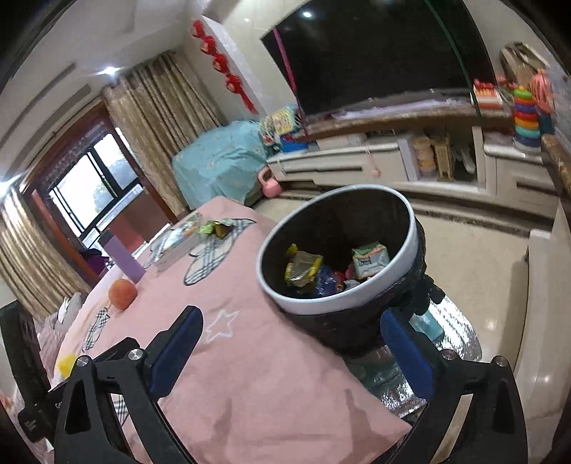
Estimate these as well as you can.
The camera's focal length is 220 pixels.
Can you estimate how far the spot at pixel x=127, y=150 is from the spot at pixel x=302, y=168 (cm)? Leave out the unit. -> 215.4
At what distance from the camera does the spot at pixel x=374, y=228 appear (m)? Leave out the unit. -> 0.320
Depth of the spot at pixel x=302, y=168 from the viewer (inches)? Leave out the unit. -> 57.9
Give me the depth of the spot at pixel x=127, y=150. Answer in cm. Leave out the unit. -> 191.1
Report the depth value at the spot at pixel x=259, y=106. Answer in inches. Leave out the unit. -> 66.0
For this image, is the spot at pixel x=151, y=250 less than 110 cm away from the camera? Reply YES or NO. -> YES
